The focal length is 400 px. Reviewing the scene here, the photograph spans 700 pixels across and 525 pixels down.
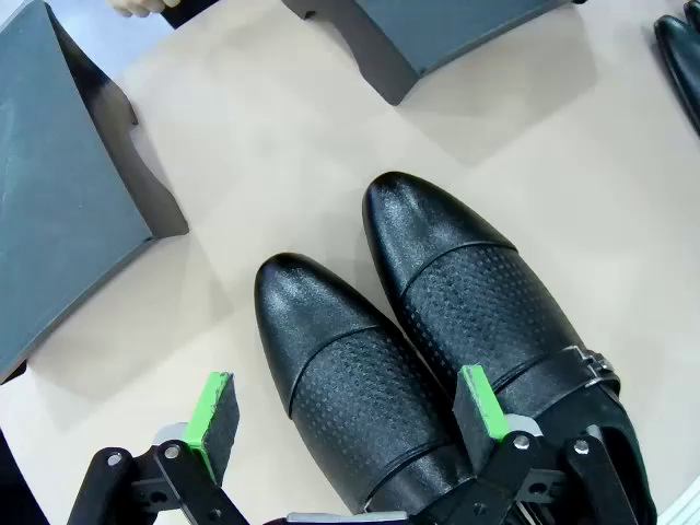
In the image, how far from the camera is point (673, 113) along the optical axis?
0.246 m

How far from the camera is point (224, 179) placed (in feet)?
0.900

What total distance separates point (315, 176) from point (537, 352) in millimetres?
181

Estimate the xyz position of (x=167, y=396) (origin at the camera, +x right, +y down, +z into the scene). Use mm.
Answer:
(-132, 93, 258)

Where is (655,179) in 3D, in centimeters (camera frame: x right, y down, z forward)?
(24.2, -7.0, 24.1)

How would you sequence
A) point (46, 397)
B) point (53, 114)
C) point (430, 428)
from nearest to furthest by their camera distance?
point (430, 428) < point (53, 114) < point (46, 397)

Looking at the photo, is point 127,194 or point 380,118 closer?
point 127,194

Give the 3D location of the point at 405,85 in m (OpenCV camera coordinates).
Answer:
(0.035, -0.115, 0.230)

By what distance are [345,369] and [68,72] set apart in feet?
0.861

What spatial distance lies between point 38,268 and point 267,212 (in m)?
0.165

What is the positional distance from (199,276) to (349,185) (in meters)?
0.122

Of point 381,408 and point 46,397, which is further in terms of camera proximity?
point 46,397

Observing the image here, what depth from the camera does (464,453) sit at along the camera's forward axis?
0.158 metres

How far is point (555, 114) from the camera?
0.256 m

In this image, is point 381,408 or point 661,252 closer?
point 381,408

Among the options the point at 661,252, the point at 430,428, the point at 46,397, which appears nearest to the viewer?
the point at 430,428

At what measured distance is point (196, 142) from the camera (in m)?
0.281

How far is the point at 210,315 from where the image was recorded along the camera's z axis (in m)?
0.262

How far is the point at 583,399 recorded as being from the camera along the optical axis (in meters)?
0.146

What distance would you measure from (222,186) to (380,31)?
15.3 centimetres

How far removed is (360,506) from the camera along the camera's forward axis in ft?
0.571

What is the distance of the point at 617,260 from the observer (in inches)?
9.38

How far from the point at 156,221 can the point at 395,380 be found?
6.63 inches
